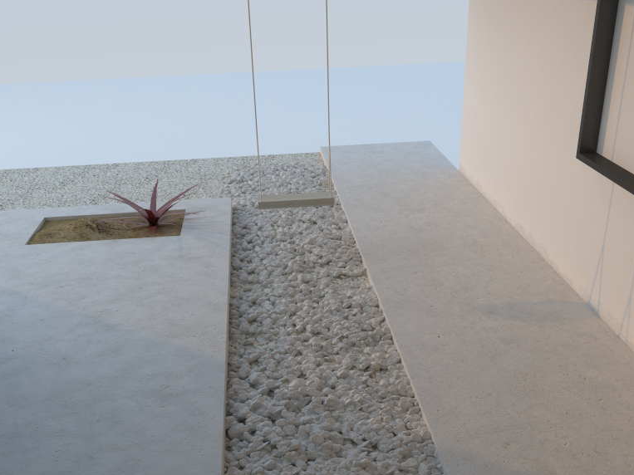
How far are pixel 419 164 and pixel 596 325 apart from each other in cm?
308

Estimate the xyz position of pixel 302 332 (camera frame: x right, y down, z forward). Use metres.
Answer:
(-0.08, 0.50, 3.82)

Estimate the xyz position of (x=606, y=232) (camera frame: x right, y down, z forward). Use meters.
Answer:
(1.44, -0.02, 3.68)

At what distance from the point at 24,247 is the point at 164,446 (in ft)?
8.34

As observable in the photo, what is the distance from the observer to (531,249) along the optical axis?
4653mm

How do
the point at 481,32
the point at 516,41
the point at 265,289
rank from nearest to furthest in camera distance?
1. the point at 265,289
2. the point at 516,41
3. the point at 481,32

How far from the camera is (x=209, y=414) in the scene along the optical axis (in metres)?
2.94

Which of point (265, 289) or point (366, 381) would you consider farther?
point (265, 289)

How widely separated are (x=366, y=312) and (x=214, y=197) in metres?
2.41

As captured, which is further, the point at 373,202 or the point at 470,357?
the point at 373,202

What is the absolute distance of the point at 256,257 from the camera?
474 centimetres

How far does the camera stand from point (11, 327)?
372 cm

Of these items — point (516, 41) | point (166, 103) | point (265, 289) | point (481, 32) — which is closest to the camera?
point (265, 289)

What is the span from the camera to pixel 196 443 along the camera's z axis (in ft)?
9.04

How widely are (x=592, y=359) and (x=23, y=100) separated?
42.8ft

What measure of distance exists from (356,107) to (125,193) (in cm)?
684

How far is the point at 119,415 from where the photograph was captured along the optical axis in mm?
2948

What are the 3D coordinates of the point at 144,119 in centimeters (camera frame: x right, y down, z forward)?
(-278, -188, 1205)

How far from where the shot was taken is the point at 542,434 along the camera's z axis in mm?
2854

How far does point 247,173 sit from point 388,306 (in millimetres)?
2870

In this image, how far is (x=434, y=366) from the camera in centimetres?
336

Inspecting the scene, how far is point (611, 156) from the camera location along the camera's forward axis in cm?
359

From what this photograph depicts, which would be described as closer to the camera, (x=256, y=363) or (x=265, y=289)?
(x=256, y=363)
